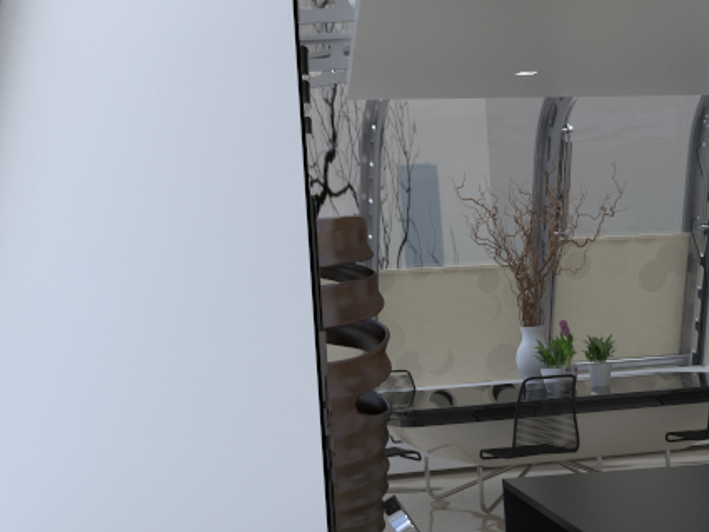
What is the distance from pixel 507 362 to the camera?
12.8m

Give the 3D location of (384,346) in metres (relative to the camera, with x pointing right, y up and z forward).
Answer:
(0.15, -0.41, 7.49)

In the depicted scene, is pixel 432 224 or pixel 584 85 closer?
pixel 584 85

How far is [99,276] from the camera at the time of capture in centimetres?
409

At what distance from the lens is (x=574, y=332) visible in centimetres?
1296

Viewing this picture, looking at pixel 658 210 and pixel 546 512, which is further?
pixel 658 210

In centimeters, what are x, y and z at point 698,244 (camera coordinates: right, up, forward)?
(302, 19, 1296)

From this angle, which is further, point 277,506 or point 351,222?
point 351,222

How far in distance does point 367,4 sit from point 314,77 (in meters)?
3.27

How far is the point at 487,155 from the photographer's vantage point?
489 inches

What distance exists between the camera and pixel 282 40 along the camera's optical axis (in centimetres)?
413

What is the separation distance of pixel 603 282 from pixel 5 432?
30.8 ft

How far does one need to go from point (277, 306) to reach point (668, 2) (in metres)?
4.63

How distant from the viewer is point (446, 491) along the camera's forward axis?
11.0 meters

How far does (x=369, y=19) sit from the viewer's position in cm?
802

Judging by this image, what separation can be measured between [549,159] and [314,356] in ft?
28.1

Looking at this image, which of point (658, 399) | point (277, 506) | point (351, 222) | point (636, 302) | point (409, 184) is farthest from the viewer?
point (636, 302)

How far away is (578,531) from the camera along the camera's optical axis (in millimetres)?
2695

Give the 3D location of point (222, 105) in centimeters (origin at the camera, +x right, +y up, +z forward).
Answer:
(-36, 44, 411)

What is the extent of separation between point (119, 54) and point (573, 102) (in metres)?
8.38

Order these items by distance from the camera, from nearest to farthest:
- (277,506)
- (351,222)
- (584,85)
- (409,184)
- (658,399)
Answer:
(277,506)
(351,222)
(658,399)
(584,85)
(409,184)

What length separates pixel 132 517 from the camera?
4.06 m

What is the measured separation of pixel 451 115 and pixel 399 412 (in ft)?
13.6
